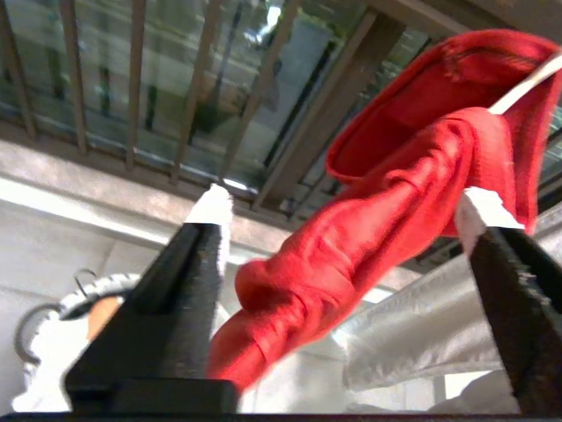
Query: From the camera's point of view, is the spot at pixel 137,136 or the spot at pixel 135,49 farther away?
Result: The spot at pixel 137,136.
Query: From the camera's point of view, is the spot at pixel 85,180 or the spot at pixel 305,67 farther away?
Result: The spot at pixel 85,180.
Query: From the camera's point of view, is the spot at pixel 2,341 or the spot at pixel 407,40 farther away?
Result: The spot at pixel 2,341.
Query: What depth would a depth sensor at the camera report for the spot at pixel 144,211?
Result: 1135 mm.
